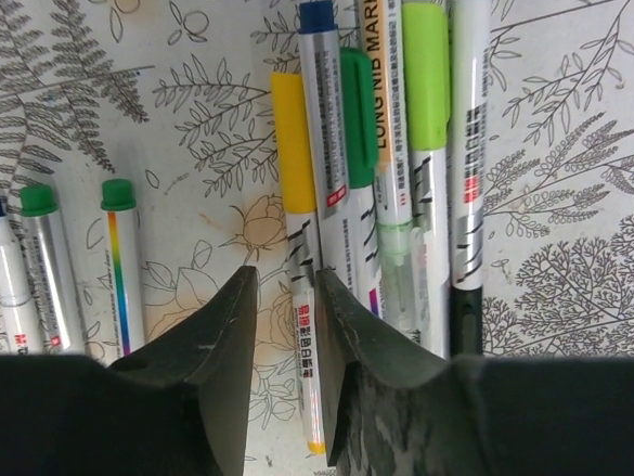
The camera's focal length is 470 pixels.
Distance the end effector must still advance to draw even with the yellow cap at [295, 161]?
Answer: 0.021 meters
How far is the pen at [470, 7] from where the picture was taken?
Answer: 0.130 meters
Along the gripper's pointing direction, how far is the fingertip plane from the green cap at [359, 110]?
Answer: 0.029 meters
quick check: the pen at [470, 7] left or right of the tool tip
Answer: right
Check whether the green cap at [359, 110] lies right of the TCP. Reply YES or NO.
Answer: YES
